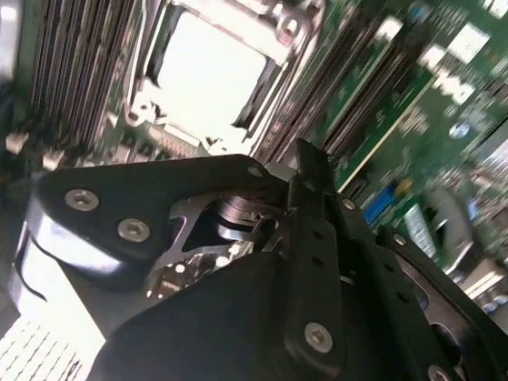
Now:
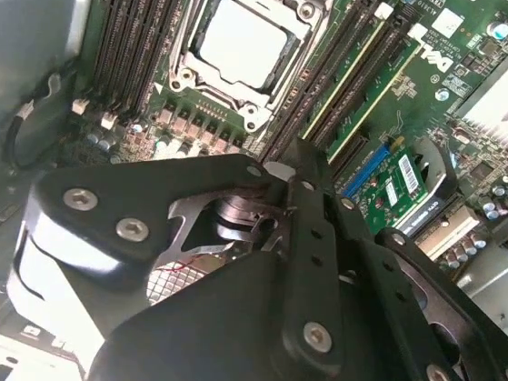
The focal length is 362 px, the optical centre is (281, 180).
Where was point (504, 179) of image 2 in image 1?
out of view
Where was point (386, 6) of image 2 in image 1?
[391, 24]
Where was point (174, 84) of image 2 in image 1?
[130, 115]
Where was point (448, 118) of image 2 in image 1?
[466, 158]
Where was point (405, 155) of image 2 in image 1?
[415, 207]
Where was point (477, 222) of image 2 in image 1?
[499, 278]
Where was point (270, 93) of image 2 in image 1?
[247, 126]
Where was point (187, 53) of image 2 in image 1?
[144, 79]
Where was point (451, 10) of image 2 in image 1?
[473, 27]
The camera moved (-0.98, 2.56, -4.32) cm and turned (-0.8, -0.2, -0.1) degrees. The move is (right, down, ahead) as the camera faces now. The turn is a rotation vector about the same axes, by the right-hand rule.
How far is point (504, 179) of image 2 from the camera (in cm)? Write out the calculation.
Same point in image 1: out of view, so can't triangulate
Estimated depth: about 25.2 cm
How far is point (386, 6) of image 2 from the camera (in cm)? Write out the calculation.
Same point in image 1: (391, 24)
Lens distortion: small
Corrected for the turn = (391, 24) rotated by (0.8, 0.2, 0.1) degrees = (393, 18)
Shift in y = 18 - 6 = 12 px
Pixels from centre = 18 - 180 = -162 px
Depth = (focal length * move down - pixels from centre * move ahead) / shift = (362 * 2.56 - (-162) * (-4.32)) / 12 = (926.72 - 699.84) / 12 = 226.88 / 12 = 18.9 cm
